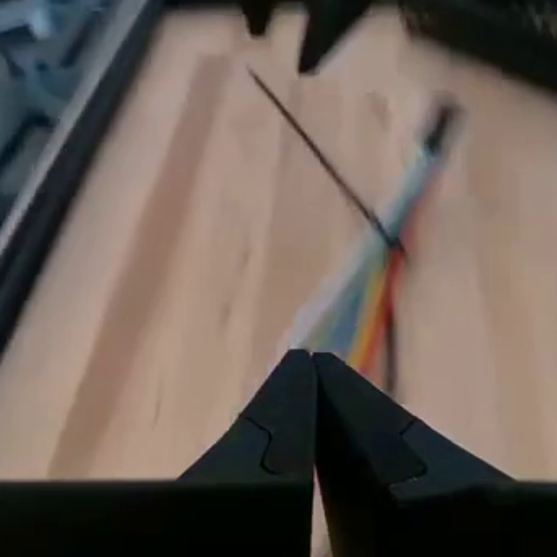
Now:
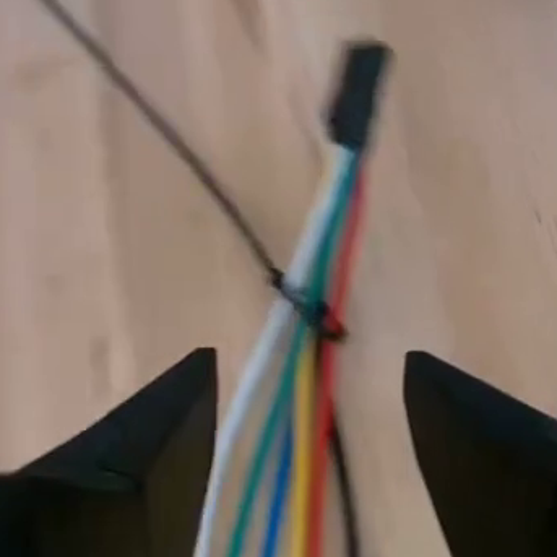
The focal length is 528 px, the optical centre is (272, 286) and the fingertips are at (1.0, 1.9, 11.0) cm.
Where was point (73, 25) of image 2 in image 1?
[276, 100]
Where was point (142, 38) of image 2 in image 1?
[314, 109]
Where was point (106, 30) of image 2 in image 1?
[294, 104]
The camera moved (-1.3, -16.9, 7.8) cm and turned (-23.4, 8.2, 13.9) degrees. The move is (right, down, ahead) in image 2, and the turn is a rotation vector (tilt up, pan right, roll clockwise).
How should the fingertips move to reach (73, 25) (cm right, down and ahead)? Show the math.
In image 1: (276, 100)
Lens distortion: small
Without the rotation = (276, 100) rotated by (23.4, -8.2, -13.9) degrees = (99, -190)
Shift in y = -190 - 25 = -215 px
Pixels from centre = -190 - 286 = -476 px
Depth = (focal length * move down - pixels from centre * move ahead) / shift = (528 * (-16.9) - (-476) * 7.8) / (-215) = (-8923.2 - (-3712.8)) / (-215) = -5210.4 / (-215) = 24.2 cm
Right of the camera ~ -9.2 cm
Down from the camera ~ -12.1 cm
Offset = (right, down, depth) - fingertips = (-9.2, -12.1, 24.2) - (1.0, 1.9, 11.0) = (-10.2, -14.0, 13.2) cm
Between the fingers? no
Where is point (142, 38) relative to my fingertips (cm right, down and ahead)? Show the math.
In image 1: (314, 109)
Lens distortion: small
Without the rotation = (314, 109) rotated by (23.4, -8.2, -13.9) degrees = (151, -185)
Shift in y = -185 - 38 = -223 px
Pixels from centre = -185 - 286 = -471 px
Depth = (focal length * move down - pixels from centre * move ahead) / shift = (528 * (-16.9) - (-471) * 7.8) / (-223) = (-8923.2 - (-3673.8)) / (-223) = -5249.4 / (-223) = 23.5 cm
Right of the camera = (x - centre x) * depth / focal length = (142 - 272) * 23.5 / 528 = -5.8 cm
Down from the camera = (y - centre y) * depth / focal length = (38 - 286) * 23.5 / 528 = -11.0 cm
Offset = (right, down, depth) - fingertips = (-5.8, -11.0, 23.5) - (1.0, 1.9, 11.0) = (-6.8, -12.9, 12.5) cm
Between the fingers? no
